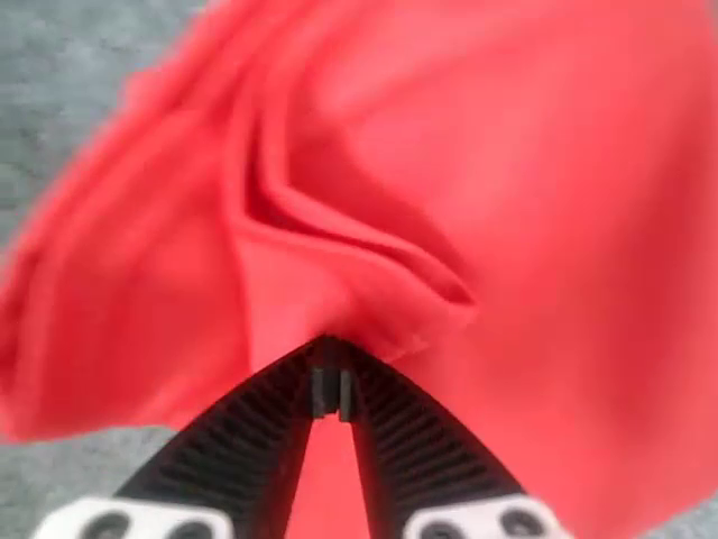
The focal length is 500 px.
Distance of the red shirt at x=505, y=225 from the lens? Answer in millimetres. Roughly is fine.
Answer:
About 123 millimetres from the camera.
Distance of the surface at x=525, y=273 from the lens? Answer in millimetres. Roughly is fine.
Answer:
About 129 millimetres from the camera.
Distance of the surface at x=247, y=28 from the lens? Answer in millimetres. Roughly is fine.
Answer:
About 104 millimetres from the camera.
Distance of the surface at x=414, y=271 from the lens? Answer in millimetres. Roughly is fine.
Answer:
About 126 millimetres from the camera.
Distance of the surface at x=542, y=145 from the lens? Answer in millimetres. Roughly is fine.
Answer:
About 115 millimetres from the camera.
Distance of the surface at x=14, y=490 from the lens? Answer in millimetres. Roughly is fine.
Answer:
About 183 millimetres from the camera.
What's the distance to the surface at x=663, y=63 from the camera position? Answer in millimetres. Roughly is fine.
Answer:
Estimated at 109 millimetres.
Give me the depth of the surface at x=350, y=44. Answer in millimetres. Roughly is fine.
Answer:
Approximately 105 millimetres.
